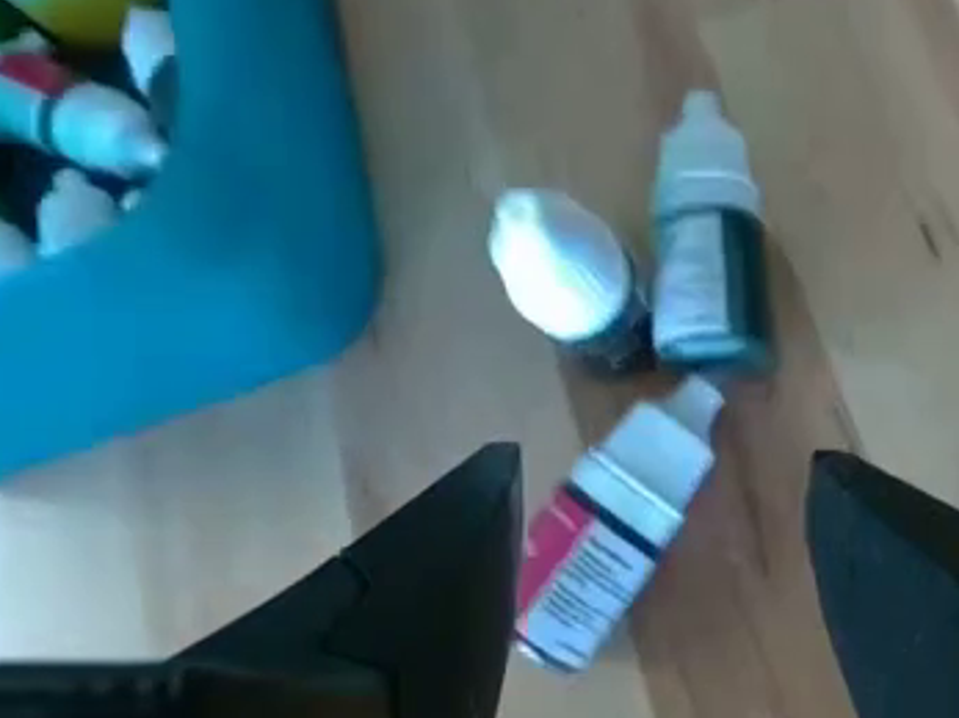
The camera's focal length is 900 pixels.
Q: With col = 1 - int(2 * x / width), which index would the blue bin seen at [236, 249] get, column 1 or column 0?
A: column 1
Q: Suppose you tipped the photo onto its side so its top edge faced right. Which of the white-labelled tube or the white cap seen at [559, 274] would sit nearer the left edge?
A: the white-labelled tube
